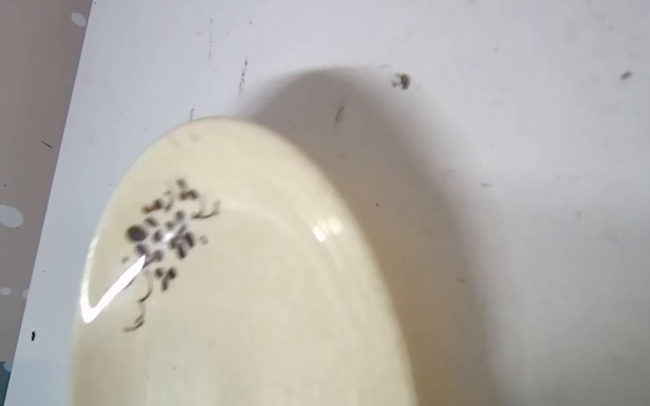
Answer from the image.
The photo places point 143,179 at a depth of 16 centimetres.
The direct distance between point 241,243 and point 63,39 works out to 37 centimetres.
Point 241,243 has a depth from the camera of 14 centimetres.
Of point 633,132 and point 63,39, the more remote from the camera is point 63,39.
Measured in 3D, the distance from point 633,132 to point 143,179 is 14 centimetres.
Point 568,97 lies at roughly 9 centimetres from the camera.
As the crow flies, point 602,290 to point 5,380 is 49 centimetres.
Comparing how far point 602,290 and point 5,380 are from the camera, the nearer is point 602,290.
